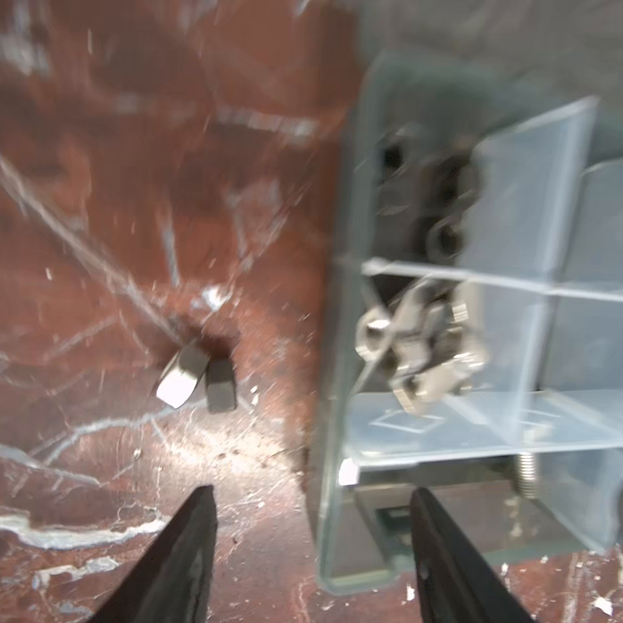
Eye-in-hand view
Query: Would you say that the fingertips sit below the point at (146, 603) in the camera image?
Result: No.
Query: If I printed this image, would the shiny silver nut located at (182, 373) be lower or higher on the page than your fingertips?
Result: Higher.
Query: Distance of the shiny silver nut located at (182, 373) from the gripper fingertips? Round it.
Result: 8 cm.
